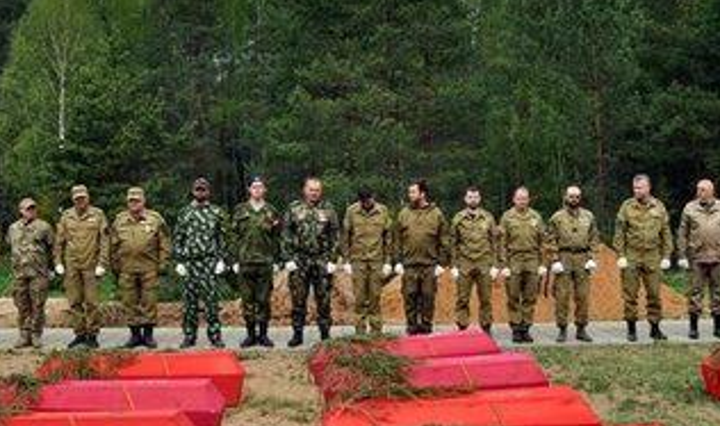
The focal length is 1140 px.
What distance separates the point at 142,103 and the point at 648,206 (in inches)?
766

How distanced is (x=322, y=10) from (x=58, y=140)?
926 centimetres

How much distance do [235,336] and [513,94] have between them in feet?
60.7

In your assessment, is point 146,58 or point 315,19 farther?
point 146,58

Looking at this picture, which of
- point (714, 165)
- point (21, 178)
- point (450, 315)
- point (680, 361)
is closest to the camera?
point (680, 361)

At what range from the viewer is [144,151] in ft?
97.1

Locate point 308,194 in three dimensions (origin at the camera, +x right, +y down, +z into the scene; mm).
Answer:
(-617, -223, 13706)

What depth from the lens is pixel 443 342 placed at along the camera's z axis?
1019 cm

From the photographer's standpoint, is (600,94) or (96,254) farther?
(600,94)

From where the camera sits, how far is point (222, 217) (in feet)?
46.6

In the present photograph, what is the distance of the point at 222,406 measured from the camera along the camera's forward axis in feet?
28.0

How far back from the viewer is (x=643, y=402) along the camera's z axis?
10.1m

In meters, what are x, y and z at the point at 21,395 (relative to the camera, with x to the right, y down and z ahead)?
(-2.33, 1.25, 7.87)

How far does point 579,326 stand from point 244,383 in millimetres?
5085

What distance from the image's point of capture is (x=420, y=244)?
1403cm

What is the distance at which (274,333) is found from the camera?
15.8m

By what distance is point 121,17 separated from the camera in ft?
154

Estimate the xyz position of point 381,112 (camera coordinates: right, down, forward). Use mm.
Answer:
(534, -2473, 27922)

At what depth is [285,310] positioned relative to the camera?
1855 cm

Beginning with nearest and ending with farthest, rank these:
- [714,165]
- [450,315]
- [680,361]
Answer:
1. [680,361]
2. [450,315]
3. [714,165]

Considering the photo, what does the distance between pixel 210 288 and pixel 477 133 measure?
53.9ft

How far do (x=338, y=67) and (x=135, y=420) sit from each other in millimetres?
21305

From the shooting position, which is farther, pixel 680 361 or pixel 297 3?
pixel 297 3
